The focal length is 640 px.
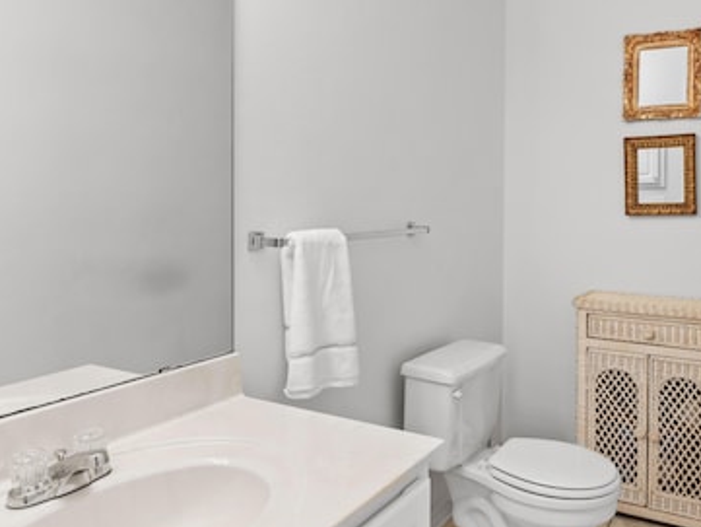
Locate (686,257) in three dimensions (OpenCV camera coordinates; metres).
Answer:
(1.39, -0.02, 2.50)

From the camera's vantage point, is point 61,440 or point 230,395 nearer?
point 61,440

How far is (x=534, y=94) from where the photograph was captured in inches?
110

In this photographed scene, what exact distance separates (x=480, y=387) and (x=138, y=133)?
143cm

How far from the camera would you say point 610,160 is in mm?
2634

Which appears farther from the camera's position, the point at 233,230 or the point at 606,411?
the point at 606,411

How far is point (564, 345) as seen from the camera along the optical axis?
2.81m

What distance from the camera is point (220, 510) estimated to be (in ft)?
4.01

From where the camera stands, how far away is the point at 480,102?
267 cm

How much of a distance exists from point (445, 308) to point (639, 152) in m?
1.06

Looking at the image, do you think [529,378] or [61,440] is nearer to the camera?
[61,440]

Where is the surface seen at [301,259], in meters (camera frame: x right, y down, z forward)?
(-0.12, -0.01, 1.64)

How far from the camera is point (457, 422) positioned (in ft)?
6.97

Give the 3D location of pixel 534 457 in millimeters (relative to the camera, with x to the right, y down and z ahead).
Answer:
(607, 631, 2086)

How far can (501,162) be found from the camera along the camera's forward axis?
290 centimetres

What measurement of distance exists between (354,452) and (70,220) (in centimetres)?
68

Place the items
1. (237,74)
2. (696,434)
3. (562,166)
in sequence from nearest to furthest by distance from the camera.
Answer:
(237,74) < (696,434) < (562,166)

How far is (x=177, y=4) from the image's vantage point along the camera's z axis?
4.64ft

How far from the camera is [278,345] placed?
173cm

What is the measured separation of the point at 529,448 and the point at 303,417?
1.07 m

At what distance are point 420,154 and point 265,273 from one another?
34.1 inches

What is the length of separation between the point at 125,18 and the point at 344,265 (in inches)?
30.8

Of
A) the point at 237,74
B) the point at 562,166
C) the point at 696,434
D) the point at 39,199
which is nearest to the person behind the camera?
the point at 39,199
